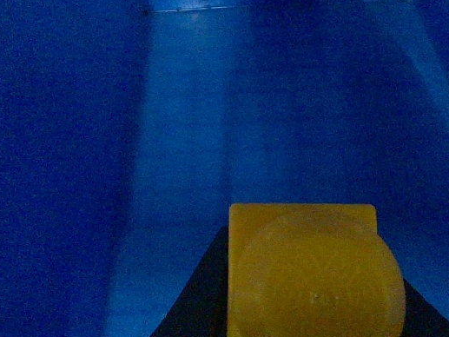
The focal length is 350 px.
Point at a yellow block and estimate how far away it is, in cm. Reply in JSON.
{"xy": [318, 297], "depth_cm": 6.3}
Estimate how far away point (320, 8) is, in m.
0.386
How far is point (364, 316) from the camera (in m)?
0.061
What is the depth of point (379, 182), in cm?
28.9
